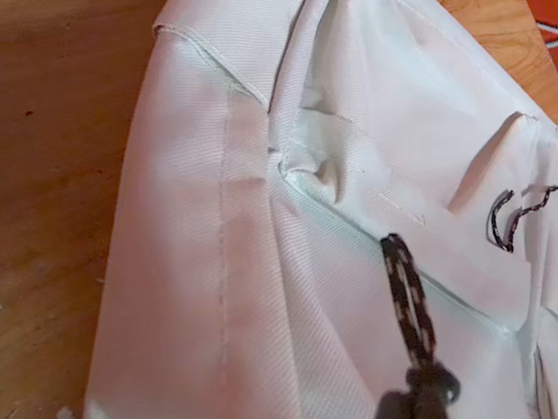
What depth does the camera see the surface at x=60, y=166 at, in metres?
0.240 m

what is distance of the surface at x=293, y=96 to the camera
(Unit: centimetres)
26.0 cm

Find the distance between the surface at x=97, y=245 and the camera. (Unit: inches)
9.6 in

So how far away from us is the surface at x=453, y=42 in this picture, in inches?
13.8 in

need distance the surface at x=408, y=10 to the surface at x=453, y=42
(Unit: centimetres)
4.3 cm

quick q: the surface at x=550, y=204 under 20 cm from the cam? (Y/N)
N

